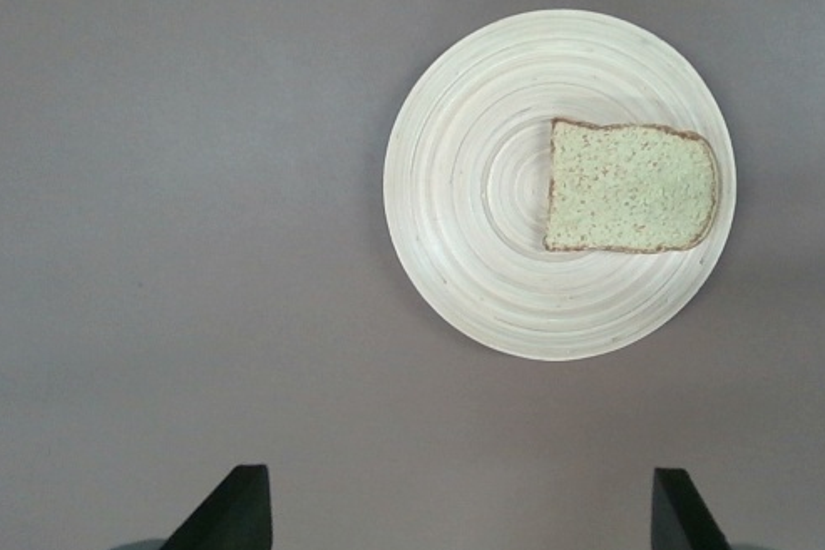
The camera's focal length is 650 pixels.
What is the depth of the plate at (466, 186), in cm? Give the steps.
Actual span: about 30.2 cm
Edge pixels: (412, 282), (705, 87)
Apparent span = sqrt((705 - 412)^2 + (282 - 87)^2) = 352 px
Depth = focal length * actual span / apparent span = 650 * 30.2 / 352 = 55.8 cm
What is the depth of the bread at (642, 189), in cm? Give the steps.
Actual span: about 14.0 cm
Edge pixels: (551, 184), (716, 194)
Apparent span = sqrt((716 - 551)^2 + (194 - 184)^2) = 165 px
Depth = focal length * actual span / apparent span = 650 * 14.0 / 165 = 55.2 cm
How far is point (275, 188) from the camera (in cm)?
60.5
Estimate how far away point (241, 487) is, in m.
0.137
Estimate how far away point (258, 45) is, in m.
0.582
